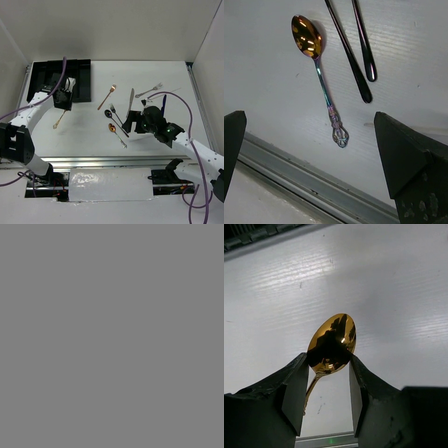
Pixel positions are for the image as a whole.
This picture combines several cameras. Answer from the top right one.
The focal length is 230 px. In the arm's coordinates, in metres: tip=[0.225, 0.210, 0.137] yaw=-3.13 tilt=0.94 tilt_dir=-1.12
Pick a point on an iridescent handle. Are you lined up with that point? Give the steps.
Iridescent handle: pixel (323, 83)
Going straight down, the gripper lands at: (367, 100)
Gap right in the picture ≈ -0.054 m
Gap up in the picture ≈ 0.018 m
Picture right, in the arm's axes = (cos(yaw), sin(yaw)) = (cos(-3.13), sin(-3.13)) = (-1.000, -0.012)
Picture up, in the arm's axes = (-sin(yaw), cos(yaw)) = (0.012, -1.000)
Move = gap right × picture right + gap up × picture up = -0.054 × (-1.000, -0.012) + 0.018 × (0.012, -1.000) = (0.054, -0.017) m
New position = tip + move = (0.225, 0.210) + (0.054, -0.017) = (0.279, 0.193) m
Distance to move = √(0.054² + (-0.017)²) = 0.057 m
Lined up (within 0.02 m)? 0.057 ≥ 0.02, so no
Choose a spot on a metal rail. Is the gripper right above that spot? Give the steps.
Metal rail: pixel (278, 165)
Going straight down, the gripper lands at: (367, 100)
Gap right in the picture ≈ -0.140 m
Gap up in the picture ≈ -0.105 m
Picture right, in the arm's axes = (cos(yaw), sin(yaw)) = (cos(-3.13), sin(-3.13)) = (-1.000, -0.012)
Picture up, in the arm's axes = (-sin(yaw), cos(yaw)) = (0.012, -1.000)
Move = gap right × picture right + gap up × picture up = -0.140 × (-1.000, -0.012) + (-0.105) × (0.012, -1.000) = (0.139, 0.107) m
New position = tip + move = (0.225, 0.210) + (0.139, 0.107) = (0.364, 0.317) m
Distance to move = √(0.139² + 0.107²) = 0.175 m
Lined up (within 0.02 m)? 0.175 ≥ 0.02, so no
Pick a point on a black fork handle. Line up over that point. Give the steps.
Black fork handle: pixel (359, 26)
Going straight down, the gripper lands at: (367, 100)
Gap right in the picture ≈ -0.009 m
Gap up in the picture ≈ 0.081 m
Picture right, in the arm's axes = (cos(yaw), sin(yaw)) = (cos(-3.13), sin(-3.13)) = (-1.000, -0.012)
Picture up, in the arm's axes = (-sin(yaw), cos(yaw)) = (0.012, -1.000)
Move = gap right × picture right + gap up × picture up = -0.009 × (-1.000, -0.012) + 0.081 × (0.012, -1.000) = (0.010, -0.081) m
New position = tip + move = (0.225, 0.210) + (0.010, -0.081) = (0.235, 0.129) m
Distance to move = √(0.010² + (-0.081)²) = 0.082 m
Lined up before moving (within 0.02 m)? 0.082 ≥ 0.02, so no
